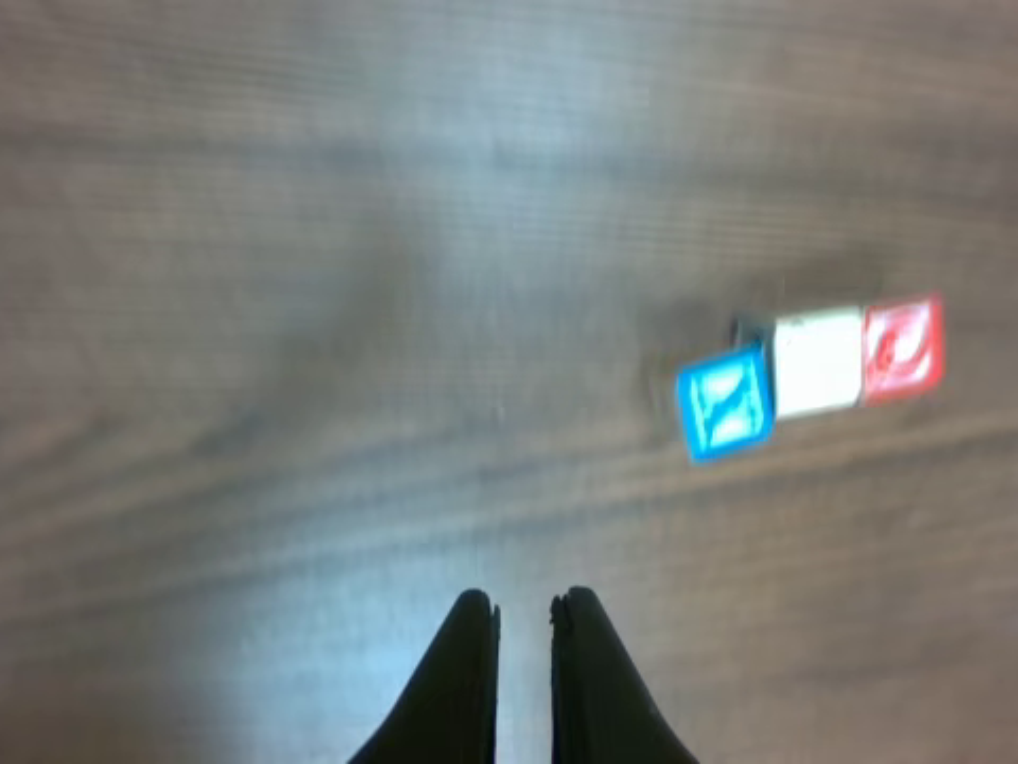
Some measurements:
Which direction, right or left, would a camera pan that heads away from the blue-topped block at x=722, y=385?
left
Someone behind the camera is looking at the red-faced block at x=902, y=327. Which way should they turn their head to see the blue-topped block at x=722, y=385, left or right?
left
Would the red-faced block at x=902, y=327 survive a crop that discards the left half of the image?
yes
